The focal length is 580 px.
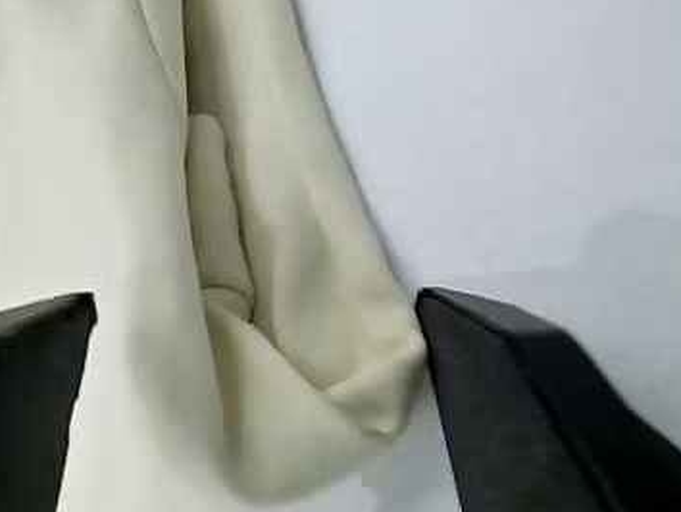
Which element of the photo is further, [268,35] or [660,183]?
[268,35]

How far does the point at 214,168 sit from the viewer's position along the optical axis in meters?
0.12

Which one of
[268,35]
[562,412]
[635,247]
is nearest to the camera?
[562,412]

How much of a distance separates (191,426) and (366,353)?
3.3 cm

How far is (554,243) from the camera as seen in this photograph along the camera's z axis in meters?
0.10

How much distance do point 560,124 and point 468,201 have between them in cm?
1.9

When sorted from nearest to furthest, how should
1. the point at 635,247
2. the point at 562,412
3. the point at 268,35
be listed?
the point at 562,412 < the point at 635,247 < the point at 268,35

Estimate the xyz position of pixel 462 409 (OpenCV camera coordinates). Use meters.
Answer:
(0.017, 0.021, 0.080)

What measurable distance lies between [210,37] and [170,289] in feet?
0.22

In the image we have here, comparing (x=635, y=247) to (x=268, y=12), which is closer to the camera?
(x=635, y=247)

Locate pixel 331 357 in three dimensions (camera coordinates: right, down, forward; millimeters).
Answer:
(-2, 17, 98)

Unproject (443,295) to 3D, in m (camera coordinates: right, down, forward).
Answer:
(0.015, 0.006, 0.088)

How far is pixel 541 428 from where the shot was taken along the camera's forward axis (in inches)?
2.41

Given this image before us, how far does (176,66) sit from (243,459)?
84 mm

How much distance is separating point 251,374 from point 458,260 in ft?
0.14

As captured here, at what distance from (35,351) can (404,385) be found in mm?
54

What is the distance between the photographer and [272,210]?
0.12 metres

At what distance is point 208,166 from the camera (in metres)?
0.12

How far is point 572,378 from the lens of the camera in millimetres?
64

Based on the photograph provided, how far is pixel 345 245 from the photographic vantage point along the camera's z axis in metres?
0.11

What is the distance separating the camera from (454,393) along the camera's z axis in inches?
3.21

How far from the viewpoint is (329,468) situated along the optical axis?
0.09 m
